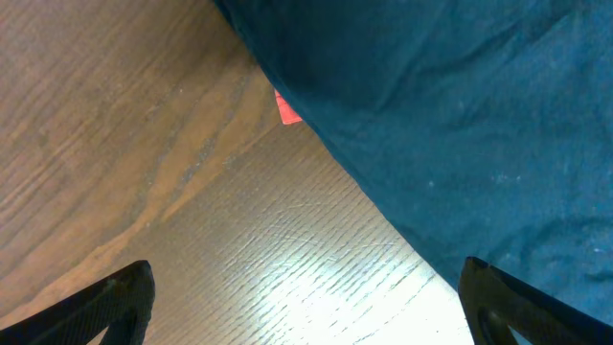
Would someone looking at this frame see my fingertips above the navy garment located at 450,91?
No.
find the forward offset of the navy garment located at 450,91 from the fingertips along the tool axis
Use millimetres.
Close to 134 millimetres.
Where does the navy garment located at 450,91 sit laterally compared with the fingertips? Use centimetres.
About 9.5 centimetres right, I think.
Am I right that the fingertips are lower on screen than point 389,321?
No.
